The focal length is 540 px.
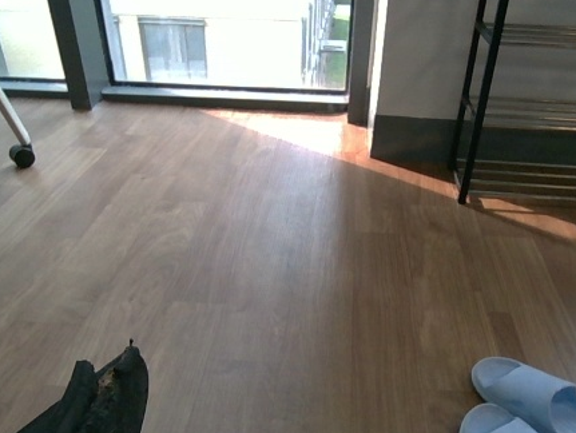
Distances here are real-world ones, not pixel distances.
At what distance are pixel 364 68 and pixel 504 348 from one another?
0.957 meters

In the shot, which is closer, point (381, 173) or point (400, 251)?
point (400, 251)

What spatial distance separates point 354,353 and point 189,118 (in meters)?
1.065

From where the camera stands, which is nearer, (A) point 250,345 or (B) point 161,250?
(A) point 250,345

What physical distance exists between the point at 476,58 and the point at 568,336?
0.686 meters

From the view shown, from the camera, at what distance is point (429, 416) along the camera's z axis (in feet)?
2.248

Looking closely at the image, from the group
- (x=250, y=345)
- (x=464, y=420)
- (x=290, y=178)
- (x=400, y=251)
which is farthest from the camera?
(x=290, y=178)

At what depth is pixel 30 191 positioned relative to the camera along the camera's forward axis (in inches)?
48.91

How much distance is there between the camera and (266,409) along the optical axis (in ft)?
2.300

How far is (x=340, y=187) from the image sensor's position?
1250 millimetres

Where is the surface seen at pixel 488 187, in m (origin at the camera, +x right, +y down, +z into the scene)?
(0.475, -0.067, 1.249)

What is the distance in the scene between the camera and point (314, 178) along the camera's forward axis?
50.84 inches

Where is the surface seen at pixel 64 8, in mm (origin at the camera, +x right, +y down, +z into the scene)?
(-627, -583, 1566)

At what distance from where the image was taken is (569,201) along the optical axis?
3.900 feet

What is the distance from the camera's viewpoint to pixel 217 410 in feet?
2.297

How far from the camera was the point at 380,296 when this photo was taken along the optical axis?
2.961ft

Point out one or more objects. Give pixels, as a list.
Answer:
- window (219,7)

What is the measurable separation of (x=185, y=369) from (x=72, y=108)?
1225 mm
